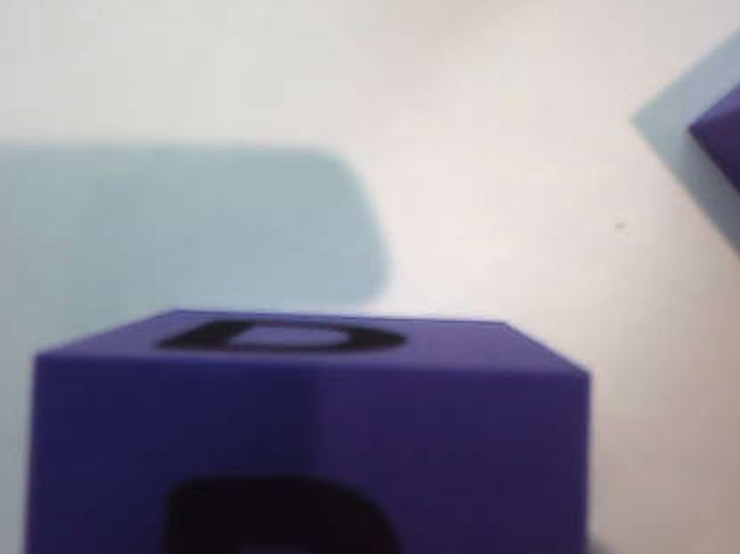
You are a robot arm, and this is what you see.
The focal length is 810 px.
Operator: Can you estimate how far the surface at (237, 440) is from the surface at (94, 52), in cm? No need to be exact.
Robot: 8 centimetres
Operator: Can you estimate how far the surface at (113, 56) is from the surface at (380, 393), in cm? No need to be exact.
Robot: 8 centimetres
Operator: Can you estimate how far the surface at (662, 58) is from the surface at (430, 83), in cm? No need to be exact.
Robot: 4 centimetres
